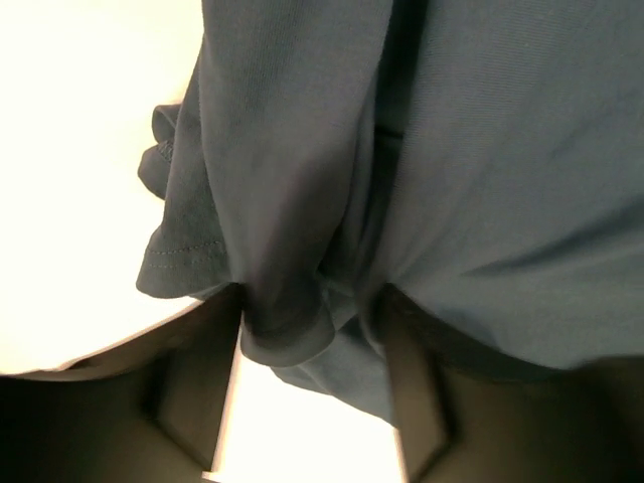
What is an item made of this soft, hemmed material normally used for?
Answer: Probably wearing, as clothing
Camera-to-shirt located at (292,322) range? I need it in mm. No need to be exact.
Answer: 145 mm, roughly.
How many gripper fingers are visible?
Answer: Two gripper fingers are visible.
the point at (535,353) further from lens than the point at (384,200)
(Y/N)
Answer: Y
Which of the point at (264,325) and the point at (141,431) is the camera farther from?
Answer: The point at (264,325) sits farther back.
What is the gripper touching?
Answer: Dark grey fabric
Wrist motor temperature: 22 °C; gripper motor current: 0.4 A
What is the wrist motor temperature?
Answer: 22 °C
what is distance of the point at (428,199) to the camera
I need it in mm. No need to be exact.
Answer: Roughly 147 mm.
